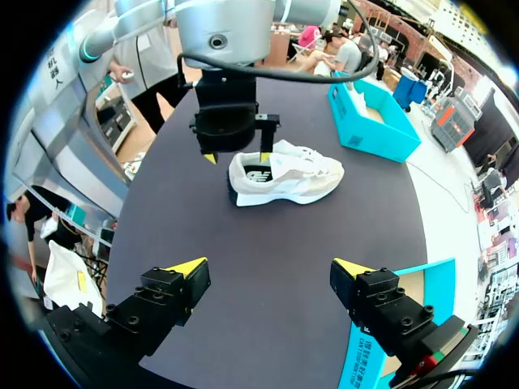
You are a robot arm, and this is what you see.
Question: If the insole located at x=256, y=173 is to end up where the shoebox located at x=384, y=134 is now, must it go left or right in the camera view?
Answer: right

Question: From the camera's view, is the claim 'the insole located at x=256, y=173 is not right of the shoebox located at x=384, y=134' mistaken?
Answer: no

